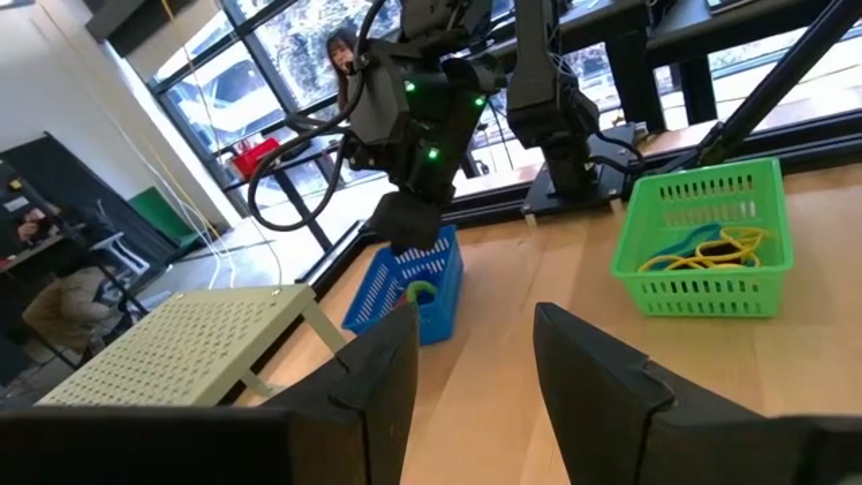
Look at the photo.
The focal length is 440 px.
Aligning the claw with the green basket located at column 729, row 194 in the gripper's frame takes 0.26 meters to the right and 0.04 meters down.
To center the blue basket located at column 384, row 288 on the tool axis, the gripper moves 0.07 meters to the left and 0.18 meters down.
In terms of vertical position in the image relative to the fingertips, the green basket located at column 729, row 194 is further up.
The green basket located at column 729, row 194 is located 0.39 meters from the end effector's fingertips.
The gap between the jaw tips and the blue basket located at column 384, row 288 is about 0.44 meters.
